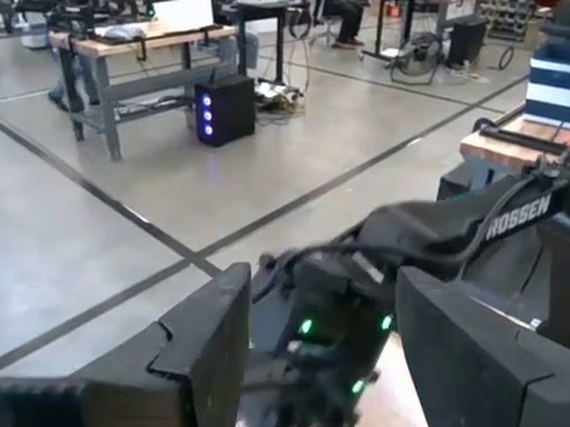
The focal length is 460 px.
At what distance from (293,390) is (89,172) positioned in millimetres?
3141

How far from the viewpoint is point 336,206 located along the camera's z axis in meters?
2.793

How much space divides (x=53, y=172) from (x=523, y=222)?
329.9cm

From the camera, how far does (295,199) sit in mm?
2859

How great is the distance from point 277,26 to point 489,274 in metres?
3.110

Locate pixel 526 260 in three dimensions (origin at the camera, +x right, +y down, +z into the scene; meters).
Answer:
(1.070, 0.209, 2.033)

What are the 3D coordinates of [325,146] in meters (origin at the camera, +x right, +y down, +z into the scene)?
(0.304, -0.512, 3.524)

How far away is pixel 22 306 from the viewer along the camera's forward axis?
2.072m

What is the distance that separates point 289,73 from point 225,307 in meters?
4.952

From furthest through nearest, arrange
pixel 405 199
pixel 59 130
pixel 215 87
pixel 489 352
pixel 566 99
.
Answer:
pixel 59 130 → pixel 215 87 → pixel 405 199 → pixel 566 99 → pixel 489 352

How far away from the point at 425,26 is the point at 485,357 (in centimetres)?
597.4

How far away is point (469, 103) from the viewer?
14.403ft

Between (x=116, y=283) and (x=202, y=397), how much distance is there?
2.295 metres

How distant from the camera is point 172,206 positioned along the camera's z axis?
2787 millimetres

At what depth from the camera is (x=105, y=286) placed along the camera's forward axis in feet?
7.166

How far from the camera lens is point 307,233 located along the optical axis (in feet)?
8.370

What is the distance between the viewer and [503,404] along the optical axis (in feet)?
0.204

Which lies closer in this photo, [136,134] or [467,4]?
[136,134]

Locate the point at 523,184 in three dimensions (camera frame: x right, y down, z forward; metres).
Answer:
(0.217, -0.026, 0.417)

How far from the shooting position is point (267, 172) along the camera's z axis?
317.3 cm

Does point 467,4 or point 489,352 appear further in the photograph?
point 467,4

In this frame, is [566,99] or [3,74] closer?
[566,99]

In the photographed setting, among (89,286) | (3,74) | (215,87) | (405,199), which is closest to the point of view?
(89,286)
